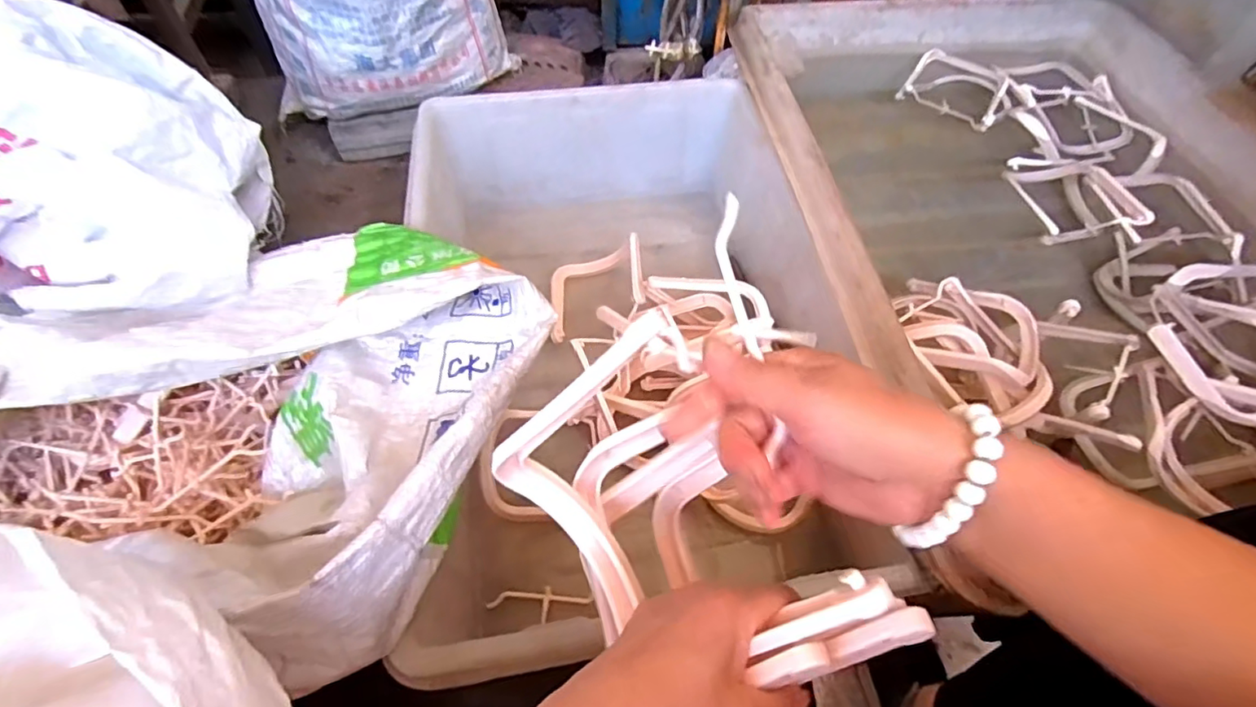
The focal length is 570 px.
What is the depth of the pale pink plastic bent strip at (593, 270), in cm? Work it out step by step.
Endpoints: (635, 233), (554, 341)
True size ~ 22.2 cm
Size in the image = sqrt((635 - 554)**2 + (341 - 233)**2) = 135 px
Depth = focal length * true size / size in the image = 570 * 22.2 / 135 = 93.7 cm
